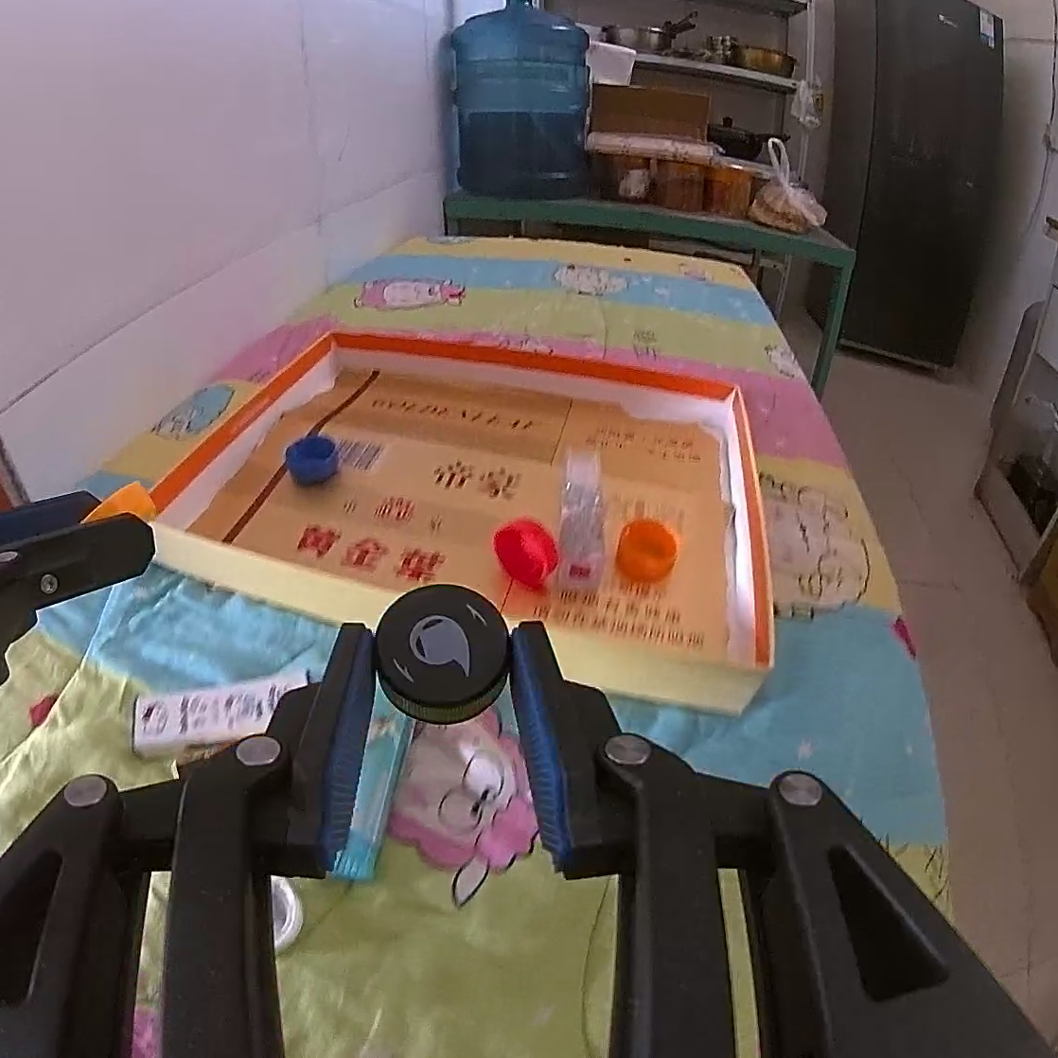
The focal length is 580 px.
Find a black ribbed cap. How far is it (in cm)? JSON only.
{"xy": [443, 666], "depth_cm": 11.6}
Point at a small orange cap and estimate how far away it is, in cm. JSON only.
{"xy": [648, 548], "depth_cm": 26.9}
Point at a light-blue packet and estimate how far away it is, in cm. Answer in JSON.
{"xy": [377, 784], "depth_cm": 18.3}
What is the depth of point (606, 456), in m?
0.341
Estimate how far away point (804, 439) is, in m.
0.359
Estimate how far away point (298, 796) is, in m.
0.071
